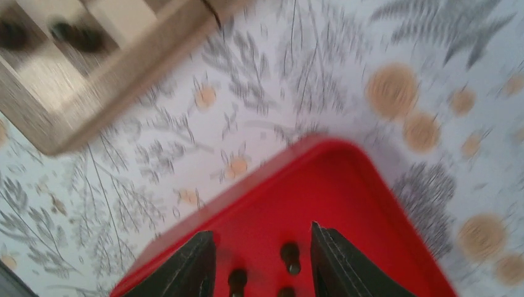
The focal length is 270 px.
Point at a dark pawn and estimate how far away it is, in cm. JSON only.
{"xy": [13, 35], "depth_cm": 15.6}
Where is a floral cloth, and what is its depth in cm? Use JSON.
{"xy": [390, 73], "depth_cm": 19.9}
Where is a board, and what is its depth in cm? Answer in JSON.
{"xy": [70, 86], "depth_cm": 16.6}
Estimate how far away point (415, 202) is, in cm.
21.3
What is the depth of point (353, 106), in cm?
20.1
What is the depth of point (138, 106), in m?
0.194
